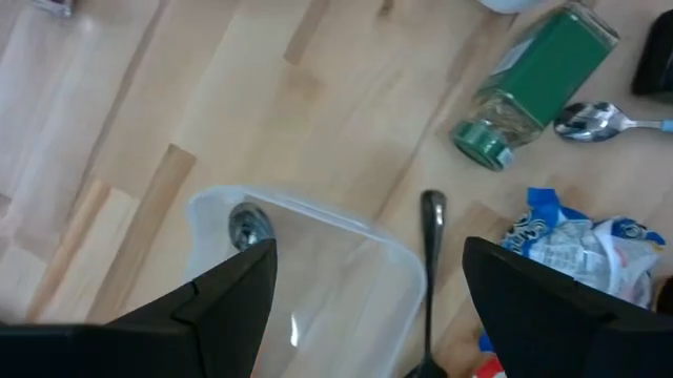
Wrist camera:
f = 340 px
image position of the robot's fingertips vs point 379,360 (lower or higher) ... higher
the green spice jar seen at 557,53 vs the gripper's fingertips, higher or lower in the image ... higher
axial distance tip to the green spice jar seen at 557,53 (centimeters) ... 12.6
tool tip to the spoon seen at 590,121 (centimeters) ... 22.7
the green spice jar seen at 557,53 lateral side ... right
